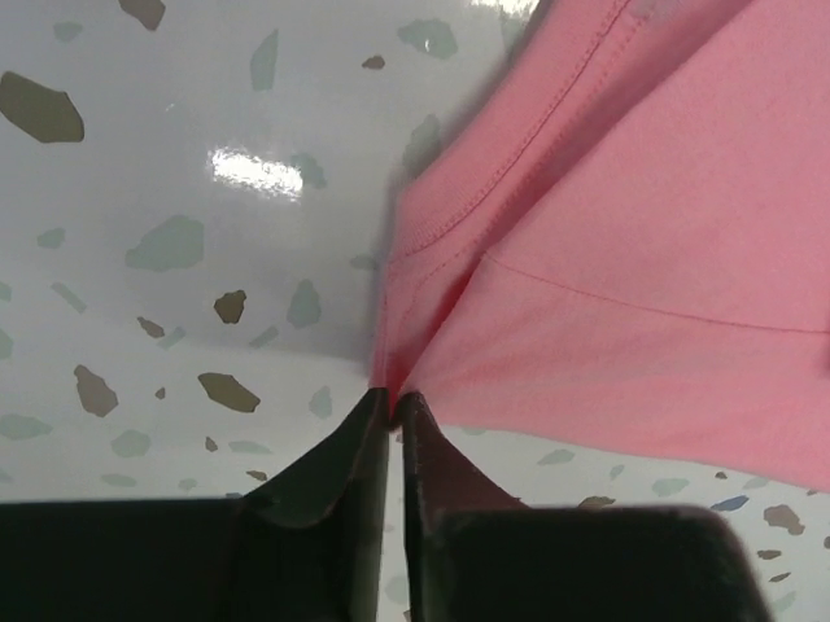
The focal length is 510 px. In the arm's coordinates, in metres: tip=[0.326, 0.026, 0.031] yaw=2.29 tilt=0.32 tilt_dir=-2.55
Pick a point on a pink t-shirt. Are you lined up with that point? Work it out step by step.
Pink t-shirt: pixel (610, 266)
Spot straight below the gripper: (395, 367)
Offset right in the picture ≈ 0.064 m
Offset up in the picture ≈ 0.033 m
Picture right, in the arm's axes = (cos(yaw), sin(yaw)) = (cos(2.29), sin(2.29)) = (-0.659, 0.752)
Picture up, in the arm's axes = (-sin(yaw), cos(yaw)) = (-0.752, -0.659)
Move = offset right × picture right + offset up × picture up = 0.064 × (-0.659, 0.752) + 0.033 × (-0.752, -0.659) = (-0.067, 0.026) m
New position = tip + move = (0.326, 0.026) + (-0.067, 0.026) = (0.259, 0.052) m
Distance to move = √((-0.067)² + 0.026²) = 0.072 m
Lined up (within 0.02 m)? 0.072 ≥ 0.02, so no
